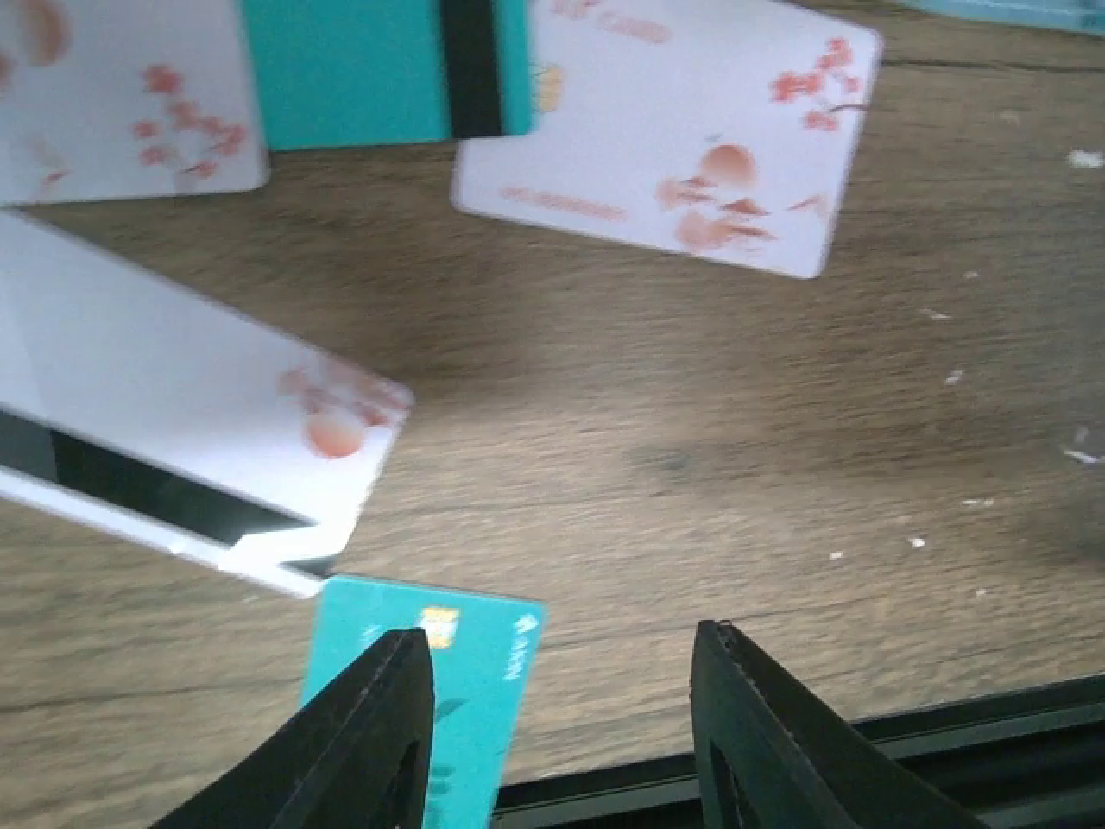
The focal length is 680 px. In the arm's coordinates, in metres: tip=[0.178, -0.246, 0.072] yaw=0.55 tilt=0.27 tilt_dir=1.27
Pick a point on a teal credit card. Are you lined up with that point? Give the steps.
Teal credit card: pixel (354, 73)
Going straight down, the gripper lands at: (504, 497)
Error right in the image ≈ -0.026 m
Error up in the image ≈ 0.089 m
Image right, in the arm's axes = (cos(yaw), sin(yaw)) = (cos(0.55), sin(0.55)) = (0.853, 0.523)
Image up, in the arm's axes = (-sin(yaw), cos(yaw)) = (-0.523, 0.853)
Move = error right × image right + error up × image up = -0.026 × (0.853, 0.523) + 0.089 × (-0.523, 0.853) = (-0.069, 0.062) m
Goal = tip + move = (0.178, -0.246) + (-0.069, 0.062) = (0.109, -0.184) m
Length of the move = √((-0.069)² + 0.062²) = 0.093 m
Lined up (within 0.02 m)? 0.093 ≥ 0.02, so no
